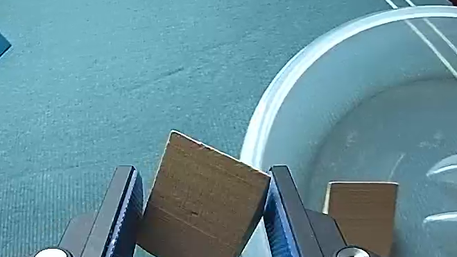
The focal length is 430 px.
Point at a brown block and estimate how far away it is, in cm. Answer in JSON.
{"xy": [204, 203], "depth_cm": 10.8}
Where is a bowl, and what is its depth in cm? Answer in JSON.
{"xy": [409, 96], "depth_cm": 22.4}
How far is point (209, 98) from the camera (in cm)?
24.3
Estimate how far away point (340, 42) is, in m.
0.215
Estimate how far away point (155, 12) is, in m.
0.309
